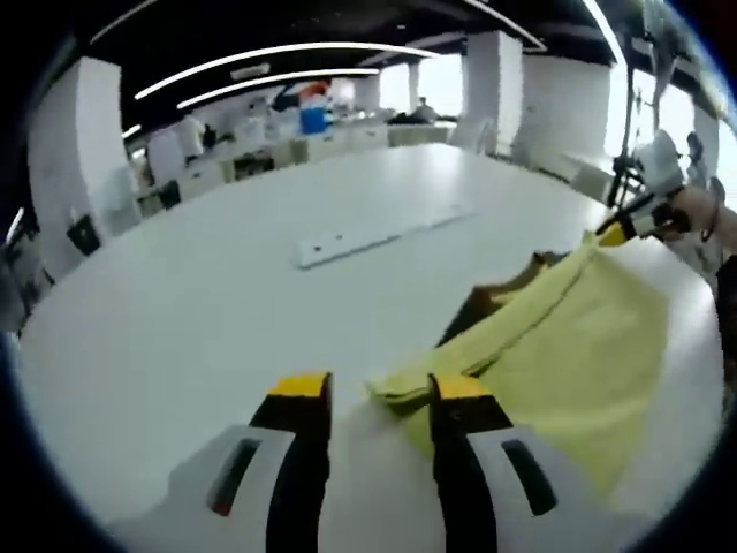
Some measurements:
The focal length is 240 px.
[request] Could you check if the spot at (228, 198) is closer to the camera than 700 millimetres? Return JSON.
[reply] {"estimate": true}
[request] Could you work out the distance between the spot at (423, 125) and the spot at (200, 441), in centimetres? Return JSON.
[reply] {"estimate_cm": 275}
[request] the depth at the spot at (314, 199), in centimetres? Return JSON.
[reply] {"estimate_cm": 44}
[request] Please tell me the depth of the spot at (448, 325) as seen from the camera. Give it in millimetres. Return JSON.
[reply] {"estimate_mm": 191}
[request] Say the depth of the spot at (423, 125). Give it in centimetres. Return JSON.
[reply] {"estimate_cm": 221}
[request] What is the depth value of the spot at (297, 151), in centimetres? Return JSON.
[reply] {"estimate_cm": 215}
